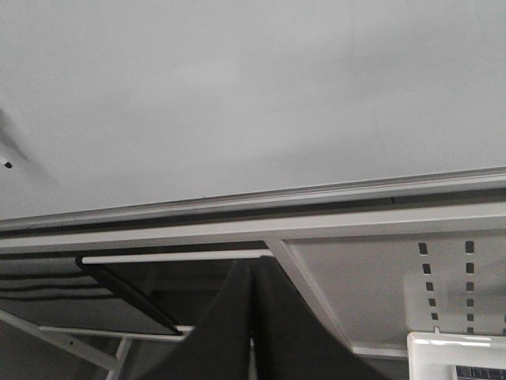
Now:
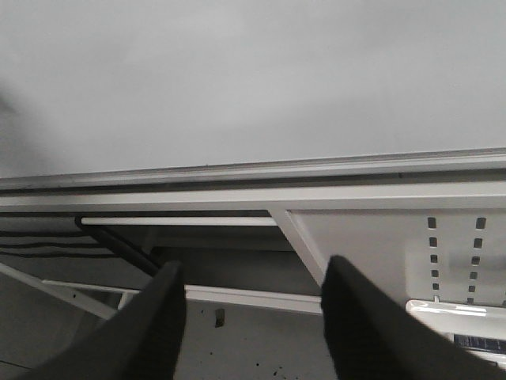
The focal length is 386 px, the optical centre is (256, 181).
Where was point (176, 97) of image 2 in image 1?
[175, 133]
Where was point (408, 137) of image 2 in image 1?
[390, 163]
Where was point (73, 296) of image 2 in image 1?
[71, 343]
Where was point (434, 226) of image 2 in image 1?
[425, 251]
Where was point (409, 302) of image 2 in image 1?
[409, 335]
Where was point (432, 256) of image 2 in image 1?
[428, 284]
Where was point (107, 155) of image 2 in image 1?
[109, 191]
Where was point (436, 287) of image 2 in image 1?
[436, 317]
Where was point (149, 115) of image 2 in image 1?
[150, 151]
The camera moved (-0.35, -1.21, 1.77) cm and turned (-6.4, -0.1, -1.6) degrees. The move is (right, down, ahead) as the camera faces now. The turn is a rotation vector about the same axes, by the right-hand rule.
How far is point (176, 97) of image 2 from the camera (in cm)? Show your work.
Same point in image 1: (175, 133)
Lens distortion: small
With the camera's turn undone = (175, 133) rotated by (6.4, 0.1, 1.6) degrees = (176, 86)
Shift in y = 86 - 97 = -11 px
Pixels from centre = 86 - 181 = -95 px
Depth = (focal length * move down - pixels from centre * move ahead) / shift = (386 * (-1.21) - (-95) * 1.77) / (-11) = (-467.06 - (-168.15)) / (-11) = -298.91 / (-11) = 27.2 cm
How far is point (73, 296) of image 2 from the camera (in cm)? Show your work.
Same point in image 1: (71, 343)
Lens distortion: small
With the camera's turn undone = (71, 343) rotated by (6.4, 0.1, 1.6) degrees = (75, 289)
Shift in y = 289 - 296 = -7 px, too small to triangulate
Depth by eye: about 107.9 cm
